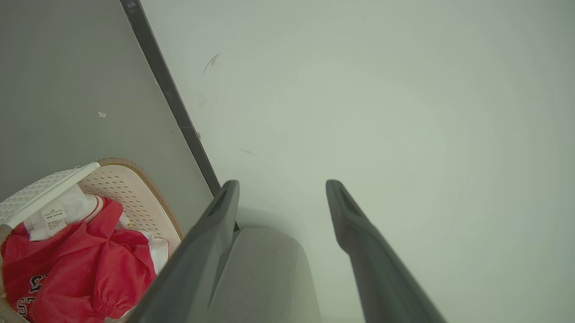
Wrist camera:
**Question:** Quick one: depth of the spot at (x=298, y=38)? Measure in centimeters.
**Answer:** 46.5

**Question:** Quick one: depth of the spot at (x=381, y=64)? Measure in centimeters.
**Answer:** 46.6

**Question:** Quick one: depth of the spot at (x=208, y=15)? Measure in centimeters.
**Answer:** 46.7

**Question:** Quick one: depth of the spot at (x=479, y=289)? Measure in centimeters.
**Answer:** 85.6

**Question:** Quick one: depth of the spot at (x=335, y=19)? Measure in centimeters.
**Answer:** 43.3

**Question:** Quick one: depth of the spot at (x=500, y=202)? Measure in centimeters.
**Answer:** 60.3

